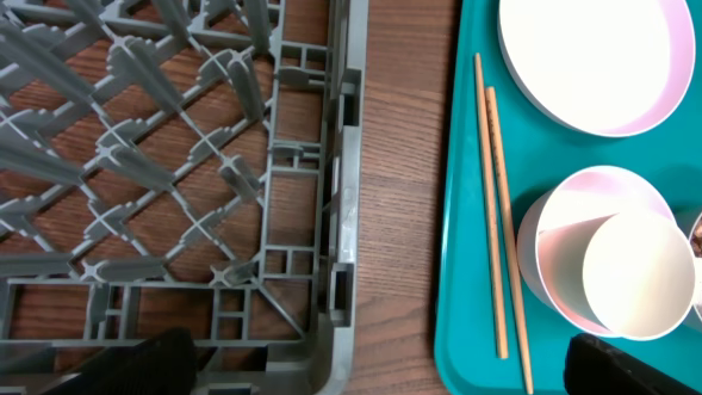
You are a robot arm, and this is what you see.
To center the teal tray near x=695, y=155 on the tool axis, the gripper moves 291 millimetres right and 38 millimetres down.
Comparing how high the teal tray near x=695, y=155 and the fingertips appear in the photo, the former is higher.
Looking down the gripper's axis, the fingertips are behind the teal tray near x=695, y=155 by 272 millimetres.
